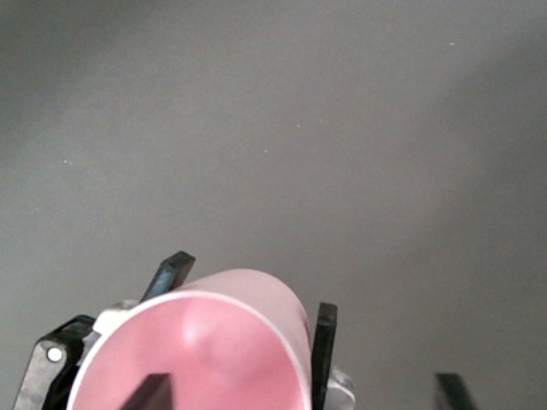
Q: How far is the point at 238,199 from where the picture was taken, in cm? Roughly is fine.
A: 55 centimeters.
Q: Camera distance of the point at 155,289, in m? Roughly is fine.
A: 0.20 meters.
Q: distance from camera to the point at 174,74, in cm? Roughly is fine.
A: 52 centimeters.
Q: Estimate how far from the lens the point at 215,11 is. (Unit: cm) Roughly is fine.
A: 49 centimeters.
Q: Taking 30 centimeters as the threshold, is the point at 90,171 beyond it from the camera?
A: Yep.
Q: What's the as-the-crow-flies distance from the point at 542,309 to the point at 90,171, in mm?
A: 511 millimeters.
